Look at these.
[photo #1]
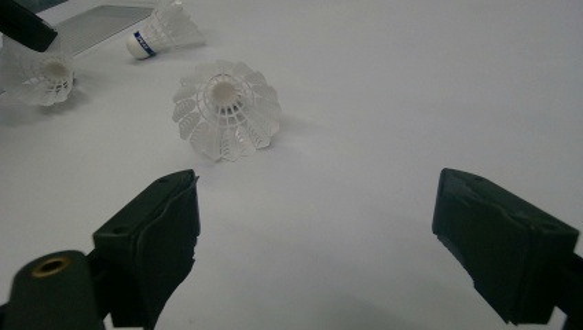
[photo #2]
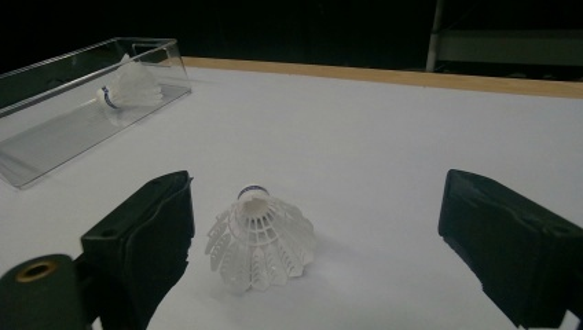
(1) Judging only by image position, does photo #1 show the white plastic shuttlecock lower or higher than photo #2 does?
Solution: Higher.
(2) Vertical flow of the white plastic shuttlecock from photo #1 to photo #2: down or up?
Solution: Down.
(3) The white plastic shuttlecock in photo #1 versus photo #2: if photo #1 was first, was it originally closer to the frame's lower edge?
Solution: No.
